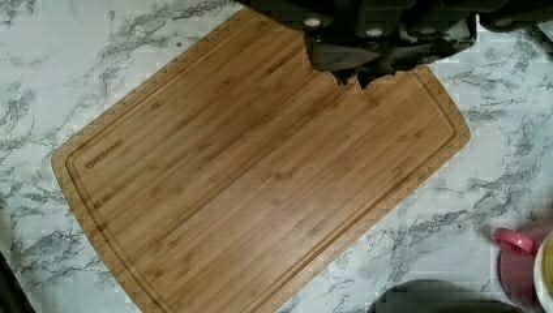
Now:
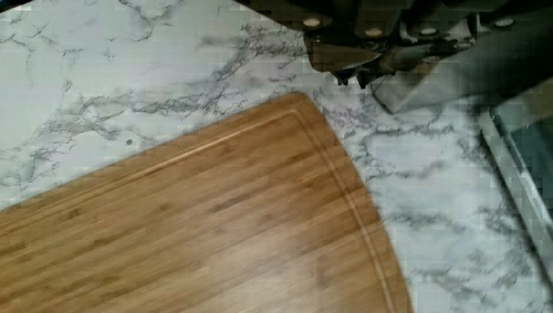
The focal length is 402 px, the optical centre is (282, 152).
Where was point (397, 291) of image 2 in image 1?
[433, 91]
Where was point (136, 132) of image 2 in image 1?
[181, 35]
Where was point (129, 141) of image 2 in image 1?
[179, 44]
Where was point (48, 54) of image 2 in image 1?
out of view
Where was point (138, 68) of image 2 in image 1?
out of view
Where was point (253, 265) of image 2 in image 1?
[313, 104]
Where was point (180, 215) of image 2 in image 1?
[242, 83]
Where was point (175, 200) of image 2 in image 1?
[234, 73]
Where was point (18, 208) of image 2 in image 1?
[104, 116]
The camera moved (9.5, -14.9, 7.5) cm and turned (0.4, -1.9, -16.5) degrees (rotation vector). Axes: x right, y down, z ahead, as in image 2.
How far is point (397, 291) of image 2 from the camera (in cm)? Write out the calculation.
In image 1: (433, 91)
Lens distortion: small
Without the rotation = (433, 91) rotated by (-0.4, 1.9, 16.5) degrees = (459, 141)
Disparity in y = 141 - 291 = -150 px
Pixels from centre = 141 - 152 = -11 px
Depth = (focal length · move down - pixels from centre · move ahead) / disparity = (402 · (-14.9) - (-11) · 7.5) / (-150) = (-5989.8 - (-82.5)) / (-150) = -5907.3 / (-150) = 39.4 cm
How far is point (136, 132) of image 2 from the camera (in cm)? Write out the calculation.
In image 1: (181, 35)
Lens distortion: small
Without the rotation = (181, 35) rotated by (-0.4, 1.9, 16.5) degrees = (232, 17)
Disparity in y = 17 - 132 = -115 px
Pixels from centre = 17 - 152 = -135 px
Depth = (focal length · move down - pixels from centre · move ahead) / disparity = (402 · (-14.9) - (-135) · 7.5) / (-115) = (-5989.8 - (-1012.5)) / (-115) = -4977.3 / (-115) = 43.3 cm
